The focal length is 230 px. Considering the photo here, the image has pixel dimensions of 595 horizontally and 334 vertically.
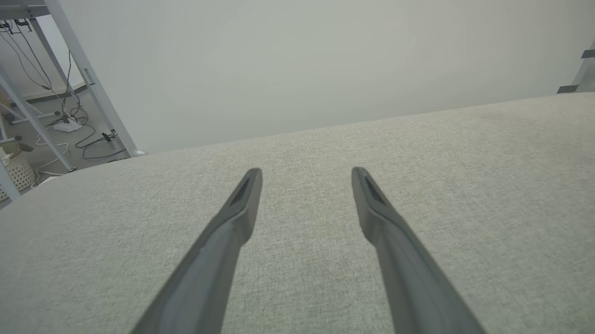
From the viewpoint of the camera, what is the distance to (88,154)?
116.9 cm

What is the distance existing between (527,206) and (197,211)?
0.278m

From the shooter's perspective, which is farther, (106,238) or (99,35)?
(99,35)

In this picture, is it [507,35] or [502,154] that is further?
[507,35]

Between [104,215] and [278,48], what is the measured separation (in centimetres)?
40.9

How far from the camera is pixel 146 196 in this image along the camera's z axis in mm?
236

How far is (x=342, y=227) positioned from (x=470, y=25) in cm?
55.1

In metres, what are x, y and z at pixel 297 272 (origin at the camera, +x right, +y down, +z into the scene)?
(-0.001, 0.077, 0.150)

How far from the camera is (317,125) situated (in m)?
0.574

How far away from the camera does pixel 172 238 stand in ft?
0.607

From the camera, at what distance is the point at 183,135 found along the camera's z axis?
57.5 centimetres

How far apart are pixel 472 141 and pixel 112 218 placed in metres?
0.396

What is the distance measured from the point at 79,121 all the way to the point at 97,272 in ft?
6.664

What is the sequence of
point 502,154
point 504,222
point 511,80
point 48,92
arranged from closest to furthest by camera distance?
point 504,222 → point 502,154 → point 511,80 → point 48,92

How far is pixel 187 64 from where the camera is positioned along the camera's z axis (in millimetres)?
477

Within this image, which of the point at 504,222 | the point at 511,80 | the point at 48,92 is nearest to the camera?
the point at 504,222

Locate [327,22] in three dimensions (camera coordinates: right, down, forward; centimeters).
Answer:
(5.8, -27.1, 44.6)

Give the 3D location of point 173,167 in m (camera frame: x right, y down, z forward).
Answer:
(-0.157, 0.011, 0.284)

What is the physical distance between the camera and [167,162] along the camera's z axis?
0.989 ft

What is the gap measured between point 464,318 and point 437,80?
600 mm

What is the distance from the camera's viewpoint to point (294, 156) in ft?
0.891

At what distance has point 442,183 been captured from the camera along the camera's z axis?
0.204 metres

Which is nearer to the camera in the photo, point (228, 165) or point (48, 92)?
point (228, 165)
